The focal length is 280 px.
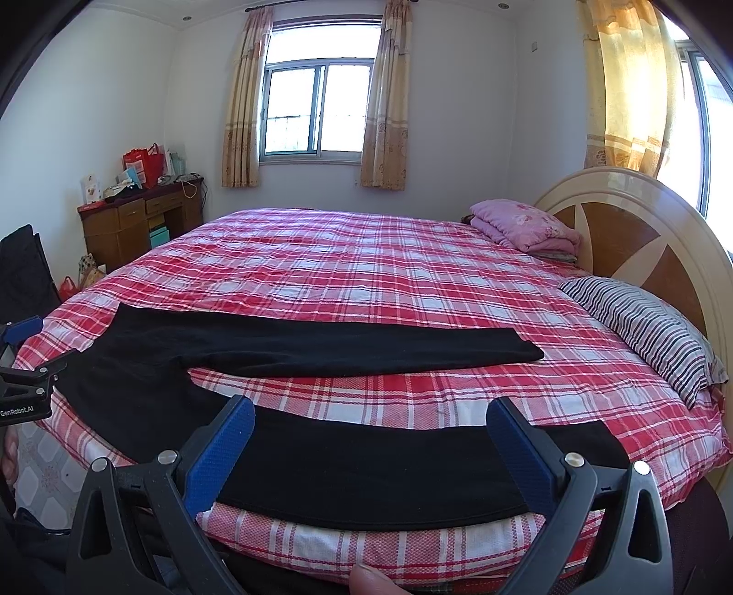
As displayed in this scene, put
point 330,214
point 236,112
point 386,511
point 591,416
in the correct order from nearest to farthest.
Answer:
point 386,511 → point 591,416 → point 330,214 → point 236,112

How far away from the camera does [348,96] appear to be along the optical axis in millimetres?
1897

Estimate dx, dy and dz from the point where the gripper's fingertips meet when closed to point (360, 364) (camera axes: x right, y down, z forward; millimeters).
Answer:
(-14, 36, 283)

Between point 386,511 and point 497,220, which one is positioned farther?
point 497,220

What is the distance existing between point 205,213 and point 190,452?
2953 mm

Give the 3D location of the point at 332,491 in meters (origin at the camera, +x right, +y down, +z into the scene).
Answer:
(-0.037, 0.176, 0.241)

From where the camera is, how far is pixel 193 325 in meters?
0.459

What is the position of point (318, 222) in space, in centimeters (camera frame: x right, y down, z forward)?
(-23.6, -43.0, 123.8)

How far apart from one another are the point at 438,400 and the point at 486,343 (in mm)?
191

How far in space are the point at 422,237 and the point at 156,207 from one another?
2051mm

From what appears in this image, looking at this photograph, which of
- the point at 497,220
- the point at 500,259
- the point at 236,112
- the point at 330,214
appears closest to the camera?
the point at 500,259

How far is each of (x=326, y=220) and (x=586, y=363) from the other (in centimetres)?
121.5

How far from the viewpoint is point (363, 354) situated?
1.453 ft

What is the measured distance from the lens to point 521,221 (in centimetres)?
111.2

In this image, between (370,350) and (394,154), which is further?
(394,154)

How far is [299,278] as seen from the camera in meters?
0.685

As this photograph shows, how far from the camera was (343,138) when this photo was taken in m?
2.099

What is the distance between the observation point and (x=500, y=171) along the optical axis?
6.674 feet

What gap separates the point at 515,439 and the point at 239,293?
0.624 m

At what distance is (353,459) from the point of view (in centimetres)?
27.4

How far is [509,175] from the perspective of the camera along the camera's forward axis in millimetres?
2028

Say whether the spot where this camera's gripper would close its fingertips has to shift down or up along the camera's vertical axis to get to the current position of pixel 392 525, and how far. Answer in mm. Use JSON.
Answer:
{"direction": "down", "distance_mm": 160}

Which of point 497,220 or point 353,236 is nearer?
point 353,236

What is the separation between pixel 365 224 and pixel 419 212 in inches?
46.10

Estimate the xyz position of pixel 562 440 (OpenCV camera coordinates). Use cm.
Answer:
(23.8, 15.5, 26.1)

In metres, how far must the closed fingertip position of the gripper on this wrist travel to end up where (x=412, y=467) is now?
0.187

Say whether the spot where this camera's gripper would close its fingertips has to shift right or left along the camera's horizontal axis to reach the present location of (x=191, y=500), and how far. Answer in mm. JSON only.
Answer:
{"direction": "left", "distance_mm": 52}
